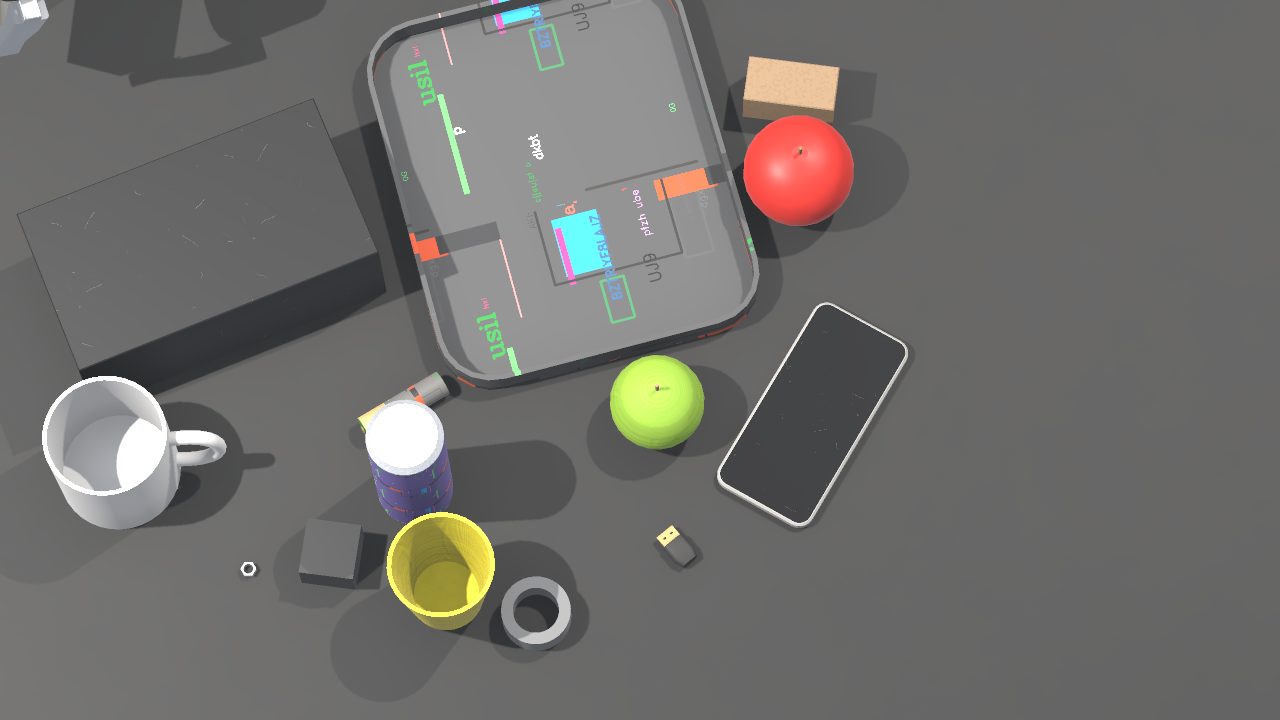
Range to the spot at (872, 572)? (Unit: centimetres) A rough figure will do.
301 centimetres
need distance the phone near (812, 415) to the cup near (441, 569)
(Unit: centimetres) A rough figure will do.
28 centimetres
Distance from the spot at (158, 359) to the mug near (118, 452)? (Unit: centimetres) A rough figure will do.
8 centimetres
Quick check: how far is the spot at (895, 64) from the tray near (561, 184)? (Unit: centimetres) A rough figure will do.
26 centimetres
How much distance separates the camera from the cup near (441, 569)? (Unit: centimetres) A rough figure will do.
301 centimetres
